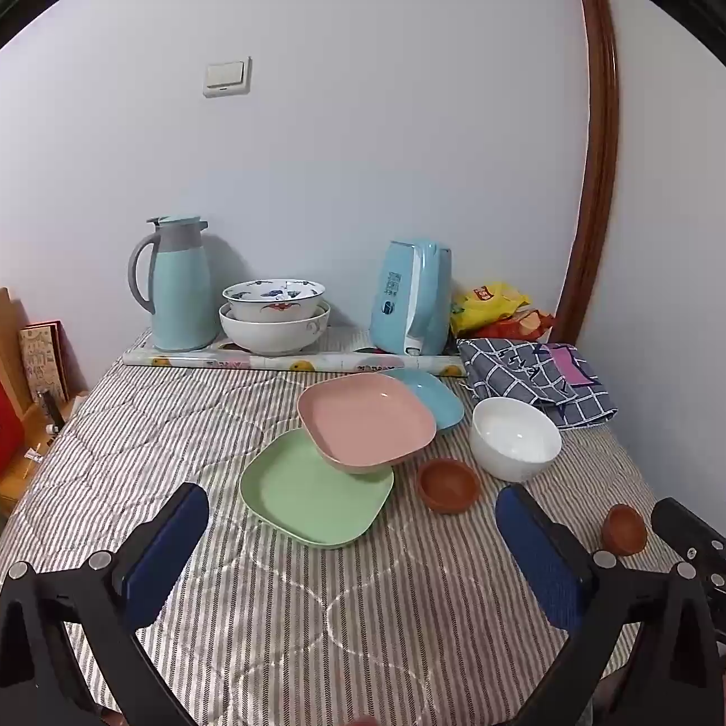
> the blue kettle at (412, 301) vs the green plate at (319, 505), which is further away
The blue kettle
> How wide is the pink plate at (366, 422), so I know how far to open the claw in inches?
Around 5.4 inches
> Ignore everything else; how wide is the blue kettle at (412, 301) in inches?
Around 5.2 inches
